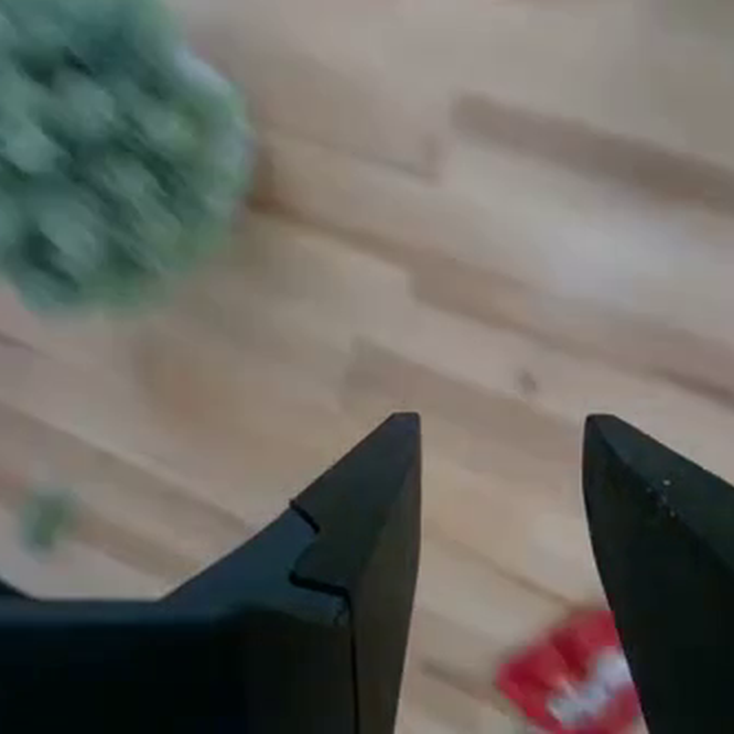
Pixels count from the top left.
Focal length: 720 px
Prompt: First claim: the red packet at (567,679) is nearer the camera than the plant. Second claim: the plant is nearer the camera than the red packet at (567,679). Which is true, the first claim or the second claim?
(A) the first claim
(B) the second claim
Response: (B)

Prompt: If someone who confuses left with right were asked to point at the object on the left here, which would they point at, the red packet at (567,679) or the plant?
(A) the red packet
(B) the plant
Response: (A)

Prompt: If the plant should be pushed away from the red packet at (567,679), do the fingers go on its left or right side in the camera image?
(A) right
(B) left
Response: (A)

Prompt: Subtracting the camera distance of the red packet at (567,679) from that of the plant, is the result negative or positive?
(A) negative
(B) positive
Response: (A)

